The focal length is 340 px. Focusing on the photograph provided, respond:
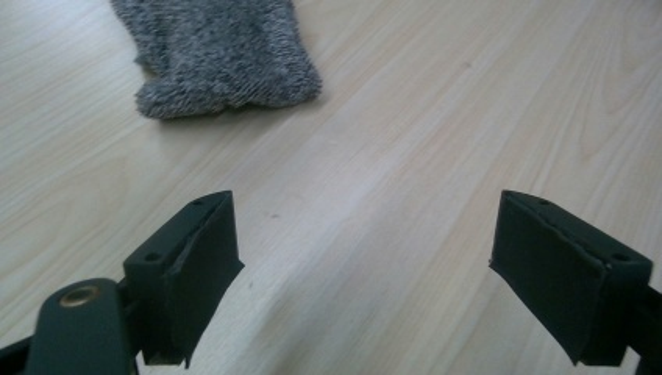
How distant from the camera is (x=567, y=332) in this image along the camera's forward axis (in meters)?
0.071

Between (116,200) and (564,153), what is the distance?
22.3 centimetres

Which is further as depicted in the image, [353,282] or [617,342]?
[353,282]

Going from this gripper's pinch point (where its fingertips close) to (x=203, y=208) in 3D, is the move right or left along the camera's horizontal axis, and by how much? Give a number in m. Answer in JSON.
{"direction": "left", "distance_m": 0.041}

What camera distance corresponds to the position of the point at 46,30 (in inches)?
8.27

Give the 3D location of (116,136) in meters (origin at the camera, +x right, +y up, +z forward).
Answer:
(-0.111, 0.026, 0.174)

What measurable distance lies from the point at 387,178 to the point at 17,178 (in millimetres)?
177

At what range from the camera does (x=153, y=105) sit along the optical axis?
0.159 meters

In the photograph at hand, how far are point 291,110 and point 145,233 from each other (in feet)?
0.307

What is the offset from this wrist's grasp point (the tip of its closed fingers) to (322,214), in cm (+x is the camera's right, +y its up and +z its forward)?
(-1.4, -0.5, 4.2)

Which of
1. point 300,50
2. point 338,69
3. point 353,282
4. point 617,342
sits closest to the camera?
point 617,342

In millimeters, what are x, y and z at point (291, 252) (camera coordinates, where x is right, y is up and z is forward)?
(-17, -28, 147)

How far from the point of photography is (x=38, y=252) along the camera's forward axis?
14.4 centimetres

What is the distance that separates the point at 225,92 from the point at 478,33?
0.551ft

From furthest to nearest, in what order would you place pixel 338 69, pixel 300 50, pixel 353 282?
1. pixel 338 69
2. pixel 300 50
3. pixel 353 282

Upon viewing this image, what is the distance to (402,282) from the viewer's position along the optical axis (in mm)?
142

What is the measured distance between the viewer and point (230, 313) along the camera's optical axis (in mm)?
135

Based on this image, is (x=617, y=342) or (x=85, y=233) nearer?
(x=617, y=342)

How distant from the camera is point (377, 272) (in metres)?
0.144

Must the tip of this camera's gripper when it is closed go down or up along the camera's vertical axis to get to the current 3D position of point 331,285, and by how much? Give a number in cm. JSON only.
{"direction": "down", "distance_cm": 3.3}

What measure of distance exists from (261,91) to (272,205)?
0.181 ft

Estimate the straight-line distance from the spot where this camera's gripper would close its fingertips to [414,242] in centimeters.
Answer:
4.9

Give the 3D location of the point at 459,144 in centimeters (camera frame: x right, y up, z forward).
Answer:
(6.7, 2.3, 17.6)

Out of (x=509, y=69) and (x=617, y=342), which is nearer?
(x=617, y=342)

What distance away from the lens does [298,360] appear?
0.418ft

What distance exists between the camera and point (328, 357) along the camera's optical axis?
12.8 centimetres

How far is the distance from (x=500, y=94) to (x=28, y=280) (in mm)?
246
